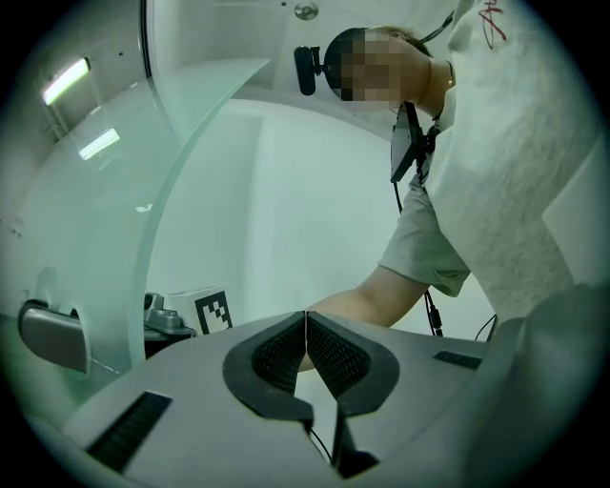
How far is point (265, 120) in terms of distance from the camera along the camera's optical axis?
2.327ft

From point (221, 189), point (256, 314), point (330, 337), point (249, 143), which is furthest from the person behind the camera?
point (249, 143)

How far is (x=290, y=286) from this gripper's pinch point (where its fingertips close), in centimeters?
32.7

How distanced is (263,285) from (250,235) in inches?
6.42

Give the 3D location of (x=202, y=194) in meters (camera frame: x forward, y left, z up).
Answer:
(0.443, 0.371, 0.174)

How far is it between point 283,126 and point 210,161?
489mm

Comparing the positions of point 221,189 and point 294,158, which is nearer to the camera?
point 221,189

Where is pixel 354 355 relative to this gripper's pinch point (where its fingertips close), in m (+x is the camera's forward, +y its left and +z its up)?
(-0.048, -0.018, -0.006)

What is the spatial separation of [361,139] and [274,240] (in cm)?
94.3

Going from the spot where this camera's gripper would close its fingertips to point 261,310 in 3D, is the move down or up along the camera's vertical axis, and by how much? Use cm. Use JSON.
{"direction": "down", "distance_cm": 13.8}

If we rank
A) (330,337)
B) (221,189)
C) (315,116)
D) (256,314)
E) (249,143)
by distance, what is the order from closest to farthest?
1. (330,337)
2. (256,314)
3. (221,189)
4. (249,143)
5. (315,116)

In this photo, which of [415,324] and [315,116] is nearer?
[415,324]

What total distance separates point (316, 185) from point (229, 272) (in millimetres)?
472

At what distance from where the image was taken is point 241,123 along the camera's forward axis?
0.664 meters

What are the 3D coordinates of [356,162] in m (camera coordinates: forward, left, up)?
(0.711, -0.288, 0.446)

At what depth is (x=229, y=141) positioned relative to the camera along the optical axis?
576 mm

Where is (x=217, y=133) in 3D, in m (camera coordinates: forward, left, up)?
(0.580, 0.458, 0.574)

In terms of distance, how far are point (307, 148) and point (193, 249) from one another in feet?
2.260

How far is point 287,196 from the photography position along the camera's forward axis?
53.0cm

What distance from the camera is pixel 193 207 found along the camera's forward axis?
419 millimetres

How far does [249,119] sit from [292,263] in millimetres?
913

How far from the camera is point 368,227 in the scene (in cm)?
56.8

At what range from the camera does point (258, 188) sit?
51.5 cm

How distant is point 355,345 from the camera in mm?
62

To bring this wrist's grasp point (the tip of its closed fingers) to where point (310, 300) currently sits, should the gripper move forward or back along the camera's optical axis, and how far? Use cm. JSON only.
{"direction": "forward", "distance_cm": 31.3}

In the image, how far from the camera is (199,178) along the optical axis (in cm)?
46.0
